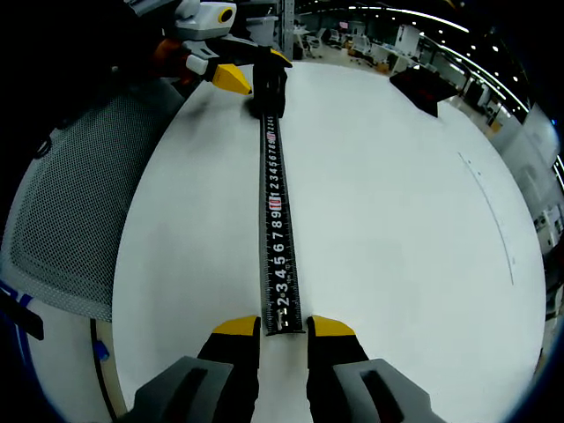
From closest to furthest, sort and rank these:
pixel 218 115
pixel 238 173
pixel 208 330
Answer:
pixel 208 330
pixel 238 173
pixel 218 115

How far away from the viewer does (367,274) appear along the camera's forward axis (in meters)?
0.14

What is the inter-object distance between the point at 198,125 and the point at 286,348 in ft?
1.00

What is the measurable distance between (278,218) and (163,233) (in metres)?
0.11

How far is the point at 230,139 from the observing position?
0.708 feet

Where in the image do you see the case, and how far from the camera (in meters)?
(267, 89), 0.217 meters

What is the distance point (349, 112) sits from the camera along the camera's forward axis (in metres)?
0.25

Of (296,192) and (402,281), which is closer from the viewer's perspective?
(402,281)

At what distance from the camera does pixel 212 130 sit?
0.23 m

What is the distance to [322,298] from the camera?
5.20 inches

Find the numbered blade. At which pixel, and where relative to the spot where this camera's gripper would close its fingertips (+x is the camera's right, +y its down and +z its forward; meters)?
[278, 202], offset (-0.009, -0.080, 0.035)

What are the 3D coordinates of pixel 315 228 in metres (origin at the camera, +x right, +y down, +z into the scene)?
(0.026, 0.004, 0.158)

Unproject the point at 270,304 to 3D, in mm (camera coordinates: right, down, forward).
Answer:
(-10, 55, 119)

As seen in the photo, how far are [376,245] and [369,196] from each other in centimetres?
5.2

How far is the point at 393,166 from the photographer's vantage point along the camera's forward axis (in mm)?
197

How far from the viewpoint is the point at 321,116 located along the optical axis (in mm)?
244

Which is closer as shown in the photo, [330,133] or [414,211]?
[414,211]

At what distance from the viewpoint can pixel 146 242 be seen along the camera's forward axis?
0.15 metres

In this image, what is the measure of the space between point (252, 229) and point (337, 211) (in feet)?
0.25
